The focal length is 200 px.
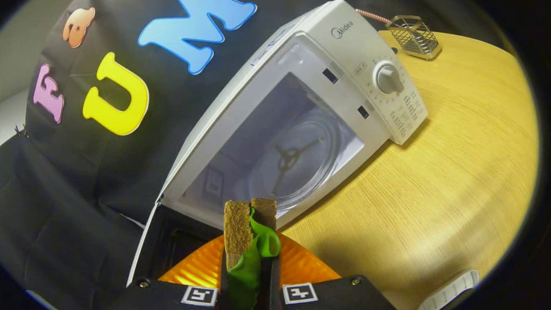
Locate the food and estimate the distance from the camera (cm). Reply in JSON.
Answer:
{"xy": [246, 279], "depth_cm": 8.5}

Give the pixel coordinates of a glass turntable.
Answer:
(301, 158)

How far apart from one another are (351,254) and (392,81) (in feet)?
0.88

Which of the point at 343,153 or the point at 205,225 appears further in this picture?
the point at 343,153

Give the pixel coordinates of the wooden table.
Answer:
[451,173]

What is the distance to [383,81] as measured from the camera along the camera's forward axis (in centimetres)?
19.9

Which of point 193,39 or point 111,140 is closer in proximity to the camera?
point 193,39

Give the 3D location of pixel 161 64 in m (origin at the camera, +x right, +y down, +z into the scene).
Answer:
(-0.364, -0.348, 0.510)

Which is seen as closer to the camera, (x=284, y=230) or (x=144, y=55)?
(x=284, y=230)

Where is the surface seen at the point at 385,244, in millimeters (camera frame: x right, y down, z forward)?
(150, 133, 210)

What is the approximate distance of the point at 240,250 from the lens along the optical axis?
0.327 ft

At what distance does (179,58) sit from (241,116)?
20.18 inches

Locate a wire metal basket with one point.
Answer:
(415, 37)

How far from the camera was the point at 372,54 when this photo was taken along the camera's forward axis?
0.578 ft

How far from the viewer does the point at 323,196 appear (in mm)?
336

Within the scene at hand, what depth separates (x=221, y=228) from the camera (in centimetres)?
28.8

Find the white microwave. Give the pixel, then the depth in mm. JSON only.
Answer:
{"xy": [341, 45], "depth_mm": 166}

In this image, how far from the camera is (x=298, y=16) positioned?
0.48 meters

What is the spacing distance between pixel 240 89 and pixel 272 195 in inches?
10.05

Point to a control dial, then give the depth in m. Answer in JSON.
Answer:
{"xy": [389, 78], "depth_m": 0.195}

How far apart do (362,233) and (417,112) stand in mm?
218

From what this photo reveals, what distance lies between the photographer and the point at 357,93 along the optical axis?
0.721 feet

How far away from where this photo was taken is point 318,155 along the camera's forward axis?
350 mm
